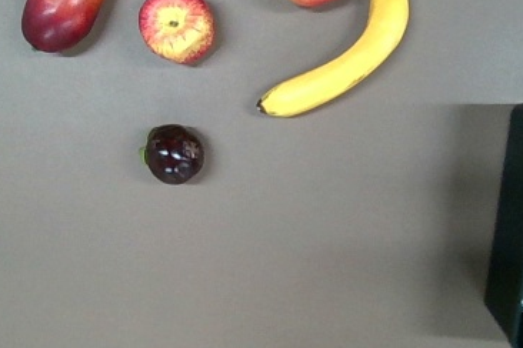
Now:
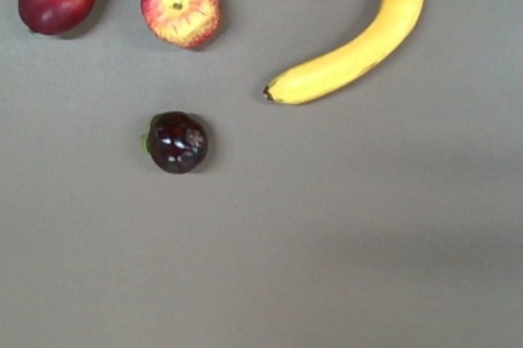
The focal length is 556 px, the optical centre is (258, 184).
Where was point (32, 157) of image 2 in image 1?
[33, 170]
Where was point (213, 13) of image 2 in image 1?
[208, 30]
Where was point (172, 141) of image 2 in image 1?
[169, 153]
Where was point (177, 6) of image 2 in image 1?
[174, 24]
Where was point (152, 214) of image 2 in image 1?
[150, 224]
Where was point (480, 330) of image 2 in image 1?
[471, 334]
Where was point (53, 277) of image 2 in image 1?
[54, 286]
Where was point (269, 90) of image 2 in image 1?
[262, 103]
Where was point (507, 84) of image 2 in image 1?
[491, 96]
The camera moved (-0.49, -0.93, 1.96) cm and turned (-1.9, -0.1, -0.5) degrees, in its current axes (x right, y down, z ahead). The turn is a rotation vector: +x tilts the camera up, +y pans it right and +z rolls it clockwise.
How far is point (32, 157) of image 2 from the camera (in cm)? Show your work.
Same point in image 1: (33, 170)
Lens distortion: small
Without the rotation = (33, 170) rotated by (1.9, 0.1, 0.5) degrees = (34, 150)
Disparity in y = 150 - 157 = -7 px, too small to triangulate
Depth ≈ 58.7 cm
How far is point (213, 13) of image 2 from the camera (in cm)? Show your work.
Same point in image 1: (208, 30)
Lens distortion: small
Without the rotation = (208, 30) rotated by (1.9, 0.1, 0.5) degrees = (210, 10)
Disparity in x = 210 - 213 = -3 px, too small to triangulate
Depth ≈ 49.9 cm
